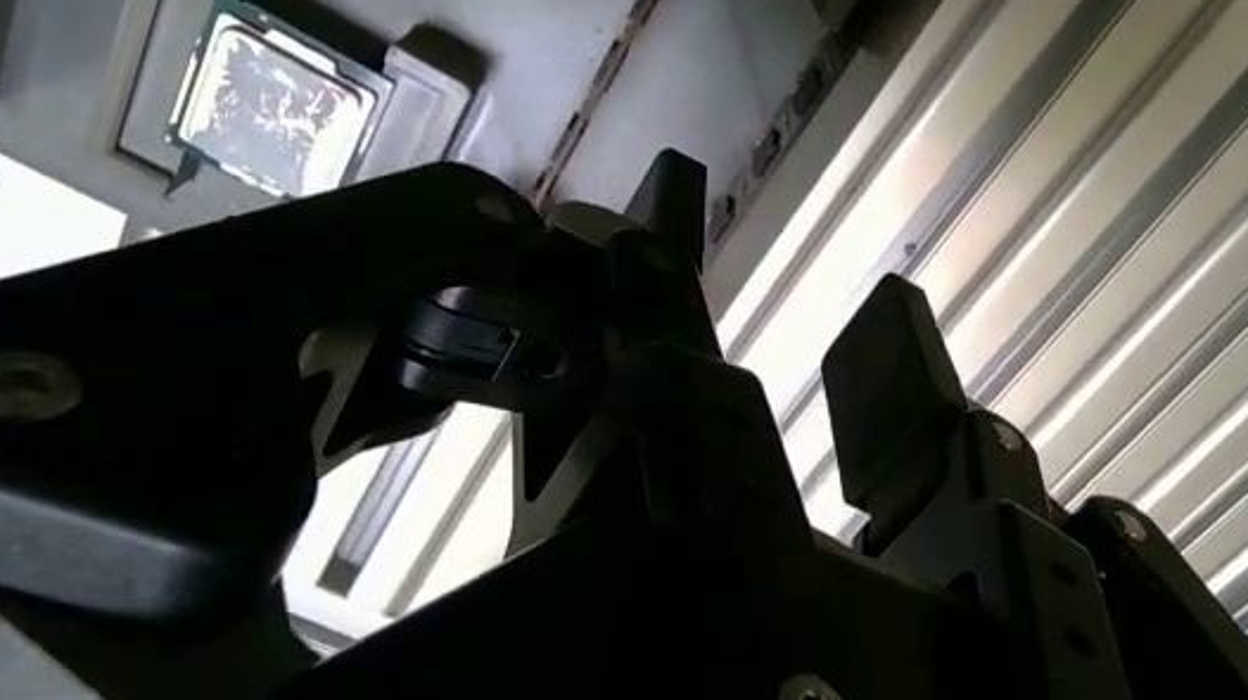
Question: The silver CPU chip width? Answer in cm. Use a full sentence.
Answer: A grasp on the silver CPU chip requires a jaw opening of about 3.7cm.

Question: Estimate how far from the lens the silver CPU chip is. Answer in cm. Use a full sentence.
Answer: The distance between the lens and the silver CPU chip is 18.8cm.

